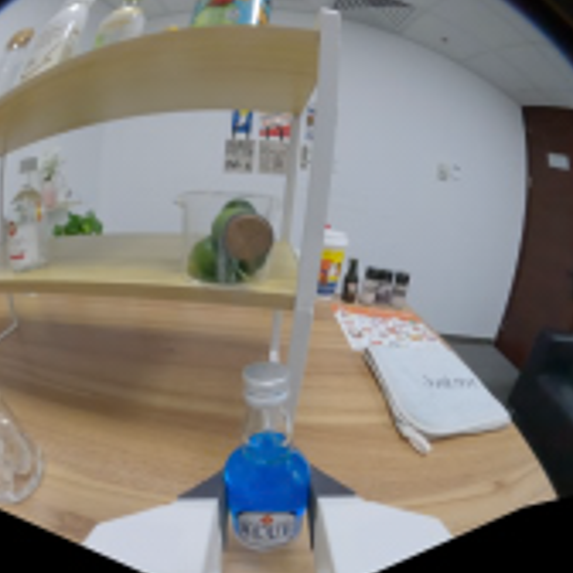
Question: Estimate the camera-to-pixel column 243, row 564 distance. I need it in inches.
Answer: 5.2

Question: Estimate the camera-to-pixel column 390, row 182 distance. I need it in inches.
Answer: 76.3

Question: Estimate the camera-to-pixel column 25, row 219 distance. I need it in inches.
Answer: 6.4

